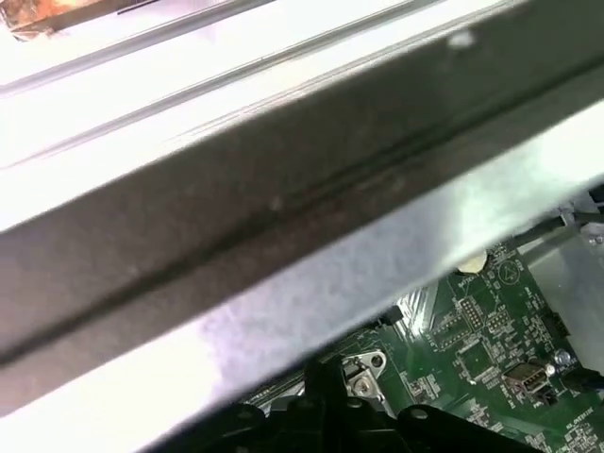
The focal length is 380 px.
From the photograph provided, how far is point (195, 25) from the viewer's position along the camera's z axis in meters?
0.212

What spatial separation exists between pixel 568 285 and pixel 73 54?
1.008ft

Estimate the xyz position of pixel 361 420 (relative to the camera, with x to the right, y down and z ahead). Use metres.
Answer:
(0.015, 0.045, 0.089)

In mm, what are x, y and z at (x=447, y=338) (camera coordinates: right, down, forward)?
(73, 53, 186)

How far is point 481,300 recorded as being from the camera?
0.191 meters

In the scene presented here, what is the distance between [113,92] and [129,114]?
15mm

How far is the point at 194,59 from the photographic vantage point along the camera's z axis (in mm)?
210

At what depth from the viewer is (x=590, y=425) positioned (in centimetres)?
19.0

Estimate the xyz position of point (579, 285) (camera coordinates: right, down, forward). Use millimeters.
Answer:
(163, 31, 216)

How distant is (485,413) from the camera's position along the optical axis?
0.183 m

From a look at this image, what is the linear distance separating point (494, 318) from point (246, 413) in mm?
150

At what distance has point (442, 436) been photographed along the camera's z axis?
3.18 inches

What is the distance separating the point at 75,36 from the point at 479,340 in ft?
0.879

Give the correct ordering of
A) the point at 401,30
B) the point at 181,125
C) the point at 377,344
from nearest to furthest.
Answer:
the point at 377,344 → the point at 181,125 → the point at 401,30

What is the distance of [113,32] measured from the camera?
0.205 meters

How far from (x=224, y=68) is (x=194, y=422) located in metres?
0.187

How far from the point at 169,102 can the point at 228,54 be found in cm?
4.4

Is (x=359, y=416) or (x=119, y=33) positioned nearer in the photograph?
(x=359, y=416)

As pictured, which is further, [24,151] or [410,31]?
[410,31]

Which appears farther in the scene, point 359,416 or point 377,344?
point 377,344

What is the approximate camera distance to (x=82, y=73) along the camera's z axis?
200 mm

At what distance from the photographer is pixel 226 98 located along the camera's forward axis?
0.688ft

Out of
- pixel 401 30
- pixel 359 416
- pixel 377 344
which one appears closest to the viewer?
pixel 359 416
